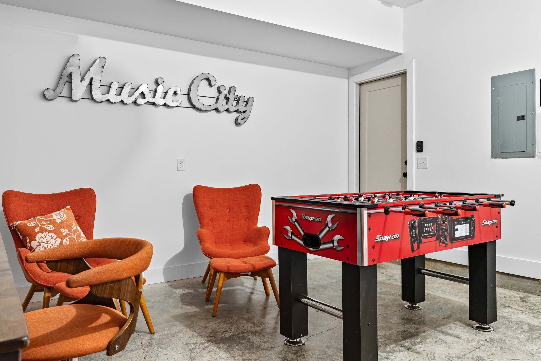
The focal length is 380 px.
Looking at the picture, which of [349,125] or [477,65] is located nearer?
[477,65]

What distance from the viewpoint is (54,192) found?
10.5 ft

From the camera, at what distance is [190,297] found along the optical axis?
124 inches

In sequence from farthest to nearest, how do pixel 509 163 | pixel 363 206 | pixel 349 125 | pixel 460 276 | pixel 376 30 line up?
pixel 349 125, pixel 376 30, pixel 509 163, pixel 460 276, pixel 363 206

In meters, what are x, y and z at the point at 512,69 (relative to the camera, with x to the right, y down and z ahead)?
(2.12, -0.97, 3.33)

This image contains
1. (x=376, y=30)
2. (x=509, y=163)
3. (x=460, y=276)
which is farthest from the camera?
(x=376, y=30)

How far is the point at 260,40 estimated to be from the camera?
12.6 feet

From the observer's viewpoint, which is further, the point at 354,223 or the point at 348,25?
the point at 348,25

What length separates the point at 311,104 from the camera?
464 cm

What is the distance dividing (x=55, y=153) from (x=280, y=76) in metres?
2.47

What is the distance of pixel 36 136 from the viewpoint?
3117 mm

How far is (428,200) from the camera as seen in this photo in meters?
2.17

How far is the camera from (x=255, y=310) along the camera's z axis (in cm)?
283

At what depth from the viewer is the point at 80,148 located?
3.29 m

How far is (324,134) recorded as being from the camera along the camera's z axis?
15.7 ft

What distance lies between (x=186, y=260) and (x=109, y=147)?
1313 mm

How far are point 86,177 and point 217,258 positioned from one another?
1416mm

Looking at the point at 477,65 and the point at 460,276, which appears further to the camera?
the point at 477,65

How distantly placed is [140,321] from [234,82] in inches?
100

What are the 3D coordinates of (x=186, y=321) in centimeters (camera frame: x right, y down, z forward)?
(-58, 98, 263)

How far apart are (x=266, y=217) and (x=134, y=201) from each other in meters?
1.47

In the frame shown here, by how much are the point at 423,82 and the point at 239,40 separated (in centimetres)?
200

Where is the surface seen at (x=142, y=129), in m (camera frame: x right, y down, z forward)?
(-1.21, -0.48, 3.57)
